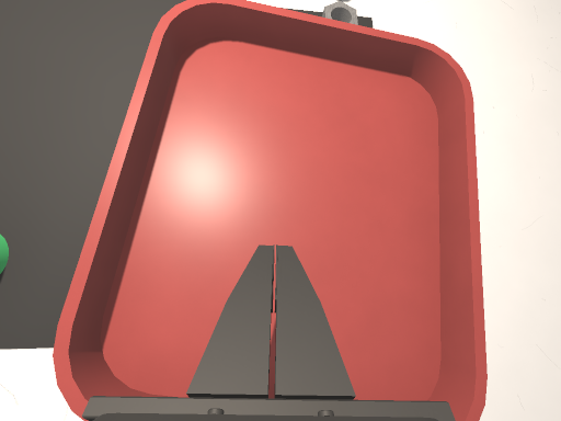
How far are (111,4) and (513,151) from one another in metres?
0.415

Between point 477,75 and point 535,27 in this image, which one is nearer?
point 477,75

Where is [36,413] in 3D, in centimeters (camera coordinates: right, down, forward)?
(-15.8, 13.2, 16.9)

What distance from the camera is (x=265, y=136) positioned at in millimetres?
229

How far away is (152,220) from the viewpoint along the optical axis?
20.1 cm

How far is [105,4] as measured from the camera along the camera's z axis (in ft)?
0.804

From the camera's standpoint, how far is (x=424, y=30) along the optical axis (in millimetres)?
283

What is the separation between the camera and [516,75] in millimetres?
283

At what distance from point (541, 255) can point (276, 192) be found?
0.811 ft

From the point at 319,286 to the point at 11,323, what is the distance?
21.7cm

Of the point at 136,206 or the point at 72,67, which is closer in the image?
the point at 136,206

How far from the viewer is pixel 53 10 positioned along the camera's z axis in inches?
9.35

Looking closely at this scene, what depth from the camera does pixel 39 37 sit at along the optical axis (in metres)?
0.230

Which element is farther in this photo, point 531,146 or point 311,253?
point 531,146

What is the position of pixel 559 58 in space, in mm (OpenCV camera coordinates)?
(317, -173, 296)

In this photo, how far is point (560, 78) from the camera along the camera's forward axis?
28.9 cm

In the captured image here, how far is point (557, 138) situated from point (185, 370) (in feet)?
1.335
